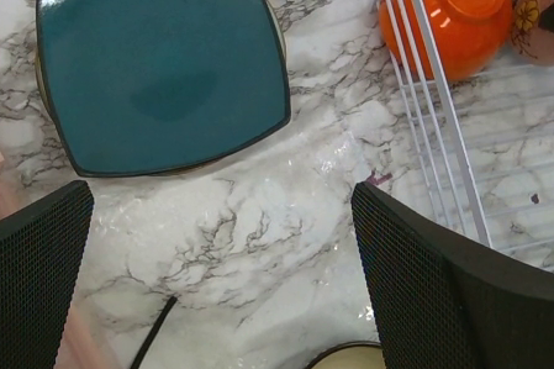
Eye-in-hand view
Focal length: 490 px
distance left right from fingers to the plate @ 161,54? Round it. 0.06 m left, more or less.
Is the plate @ 161,54 beyond where the jaws end up after a 0.1 m advance along their pointing direction? (yes/no) Yes.
